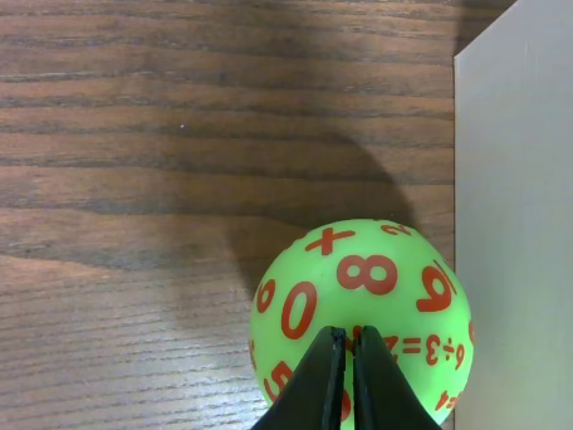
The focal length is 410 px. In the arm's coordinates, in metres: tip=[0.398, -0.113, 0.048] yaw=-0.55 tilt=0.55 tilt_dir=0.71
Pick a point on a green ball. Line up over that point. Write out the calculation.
Green ball: pixel (362, 274)
Spot straight below the gripper: (309, 303)
Gap right in the image: about 0.008 m
Gap up in the image: about 0.016 m
Image right, in the arm's axes = (cos(yaw), sin(yaw)) = (cos(-0.55), sin(-0.55)) = (0.853, -0.523)
Image up, in the arm's axes = (-sin(yaw), cos(yaw)) = (0.523, 0.853)
Move = gap right * image right + gap up * image up = 0.008 * (0.853, -0.523) + 0.016 * (0.523, 0.853) = (0.015, 0.009) m
New position = tip + move = (0.398, -0.113) + (0.015, 0.009) = (0.413, -0.104) m
Length of the move = sqrt(0.015^2 + 0.009^2) = 0.017 m
Lined up already (within 0.02 m)? 0.017 < 0.02, so yes
